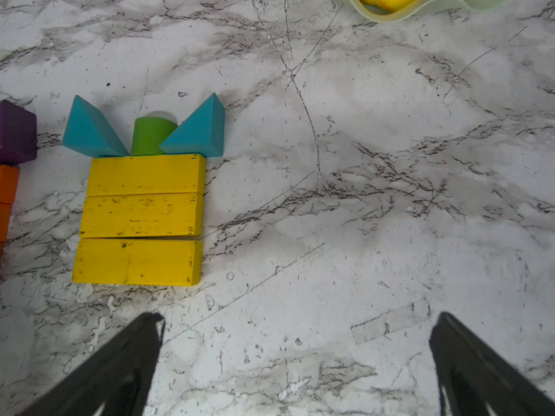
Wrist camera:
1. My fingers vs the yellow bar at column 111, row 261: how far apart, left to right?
13.9 cm to the left
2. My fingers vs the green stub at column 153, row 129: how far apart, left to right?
12.1 cm to the left
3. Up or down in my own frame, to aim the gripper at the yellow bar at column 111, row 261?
down
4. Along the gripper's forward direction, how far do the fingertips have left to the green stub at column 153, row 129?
16.2 cm
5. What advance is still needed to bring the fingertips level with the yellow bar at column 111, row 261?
9.7 cm
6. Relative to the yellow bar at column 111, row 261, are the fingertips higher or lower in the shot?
lower
